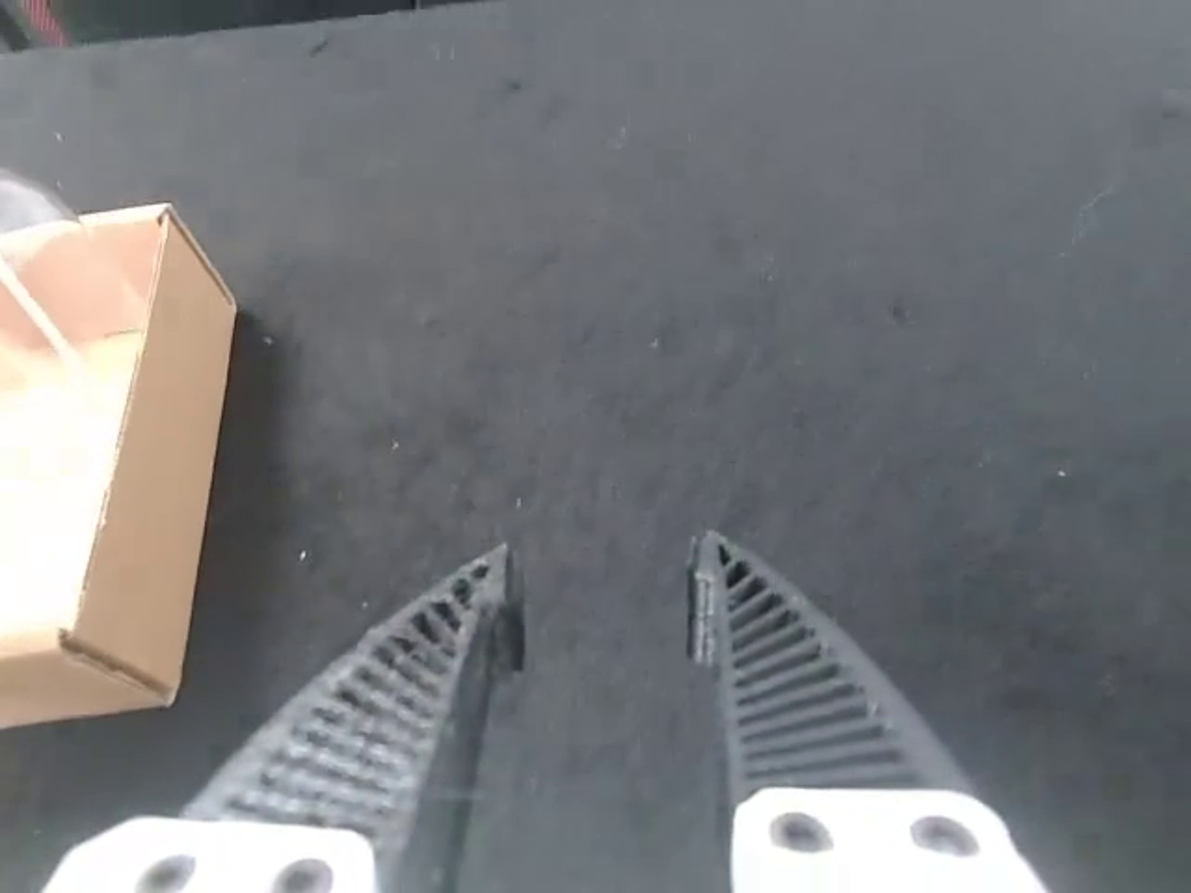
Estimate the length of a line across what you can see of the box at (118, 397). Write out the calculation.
Real size ~ 14.5 cm
Edges: (118, 211), (118, 711)
Apparent size = 711 - 211 = 500 px
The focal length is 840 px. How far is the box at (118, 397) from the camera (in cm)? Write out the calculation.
Depth = focal length * real size / apparent size = 840 * 14.5 / 500 = 24.4 cm
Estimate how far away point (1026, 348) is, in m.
0.256
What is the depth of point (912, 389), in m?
0.255
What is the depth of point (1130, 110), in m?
0.296
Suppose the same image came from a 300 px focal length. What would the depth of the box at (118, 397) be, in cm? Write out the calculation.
Depth = focal length * real size / apparent size = 300 * 14.5 / 500 = 8.7 cm
